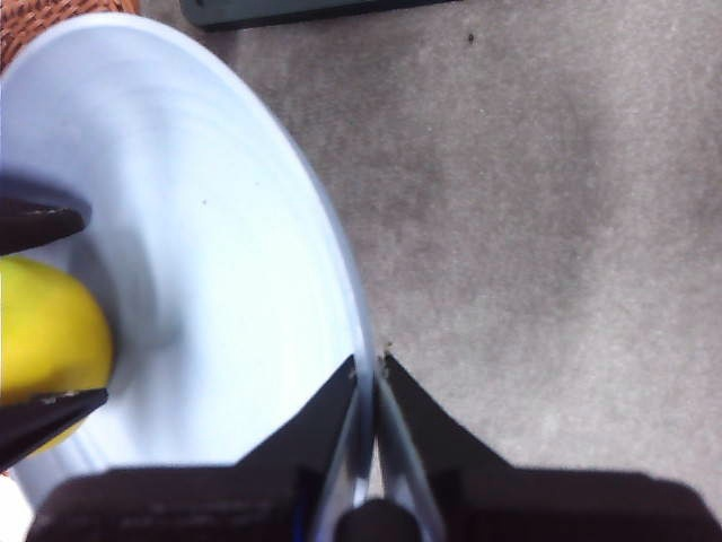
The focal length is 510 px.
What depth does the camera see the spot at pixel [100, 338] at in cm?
19.7 cm

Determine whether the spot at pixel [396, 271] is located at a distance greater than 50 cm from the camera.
No

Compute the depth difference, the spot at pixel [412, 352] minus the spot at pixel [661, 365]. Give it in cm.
5.3 cm

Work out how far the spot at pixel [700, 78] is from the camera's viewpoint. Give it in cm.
18.6 cm

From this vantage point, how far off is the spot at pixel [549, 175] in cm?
21.3 cm

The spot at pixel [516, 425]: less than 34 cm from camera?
Yes

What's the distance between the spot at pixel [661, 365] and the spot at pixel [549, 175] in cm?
8.5 cm

